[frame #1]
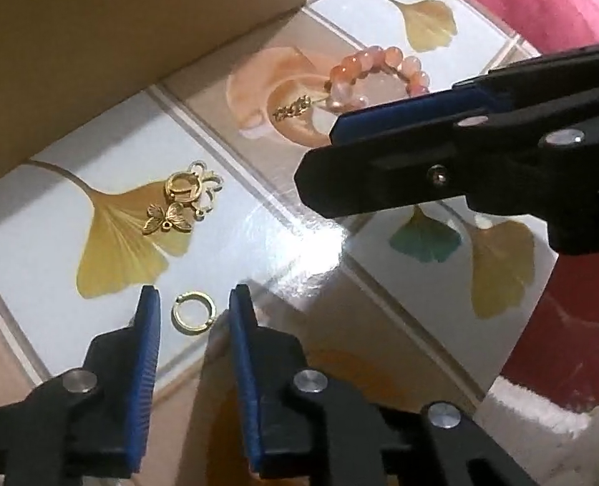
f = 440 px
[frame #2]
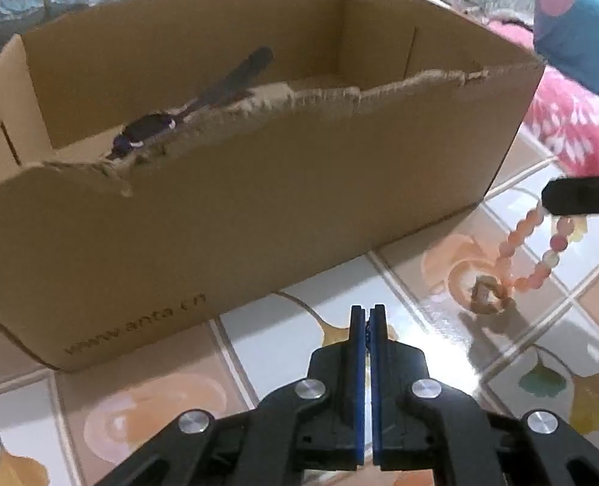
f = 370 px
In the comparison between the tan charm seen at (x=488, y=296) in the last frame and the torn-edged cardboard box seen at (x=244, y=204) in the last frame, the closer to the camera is the torn-edged cardboard box.
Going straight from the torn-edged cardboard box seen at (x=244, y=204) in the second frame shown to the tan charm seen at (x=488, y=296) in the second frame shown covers 14.6 centimeters.
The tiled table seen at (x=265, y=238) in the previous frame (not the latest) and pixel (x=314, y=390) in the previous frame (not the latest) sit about 7.1 centimeters from each other.
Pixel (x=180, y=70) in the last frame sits 28.3 centimeters from the camera.
